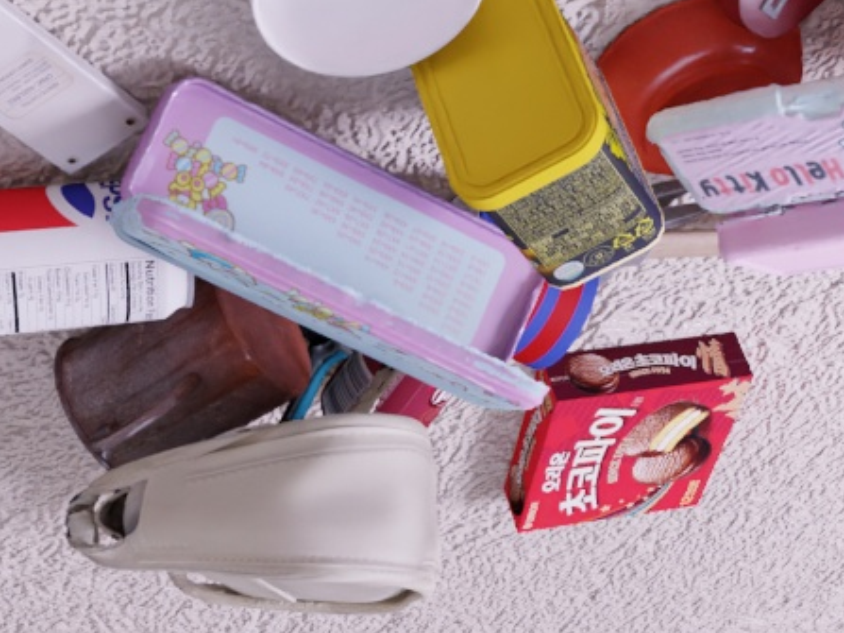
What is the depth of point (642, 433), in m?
1.127
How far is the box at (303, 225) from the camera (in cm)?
80.9
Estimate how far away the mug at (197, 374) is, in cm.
90.3
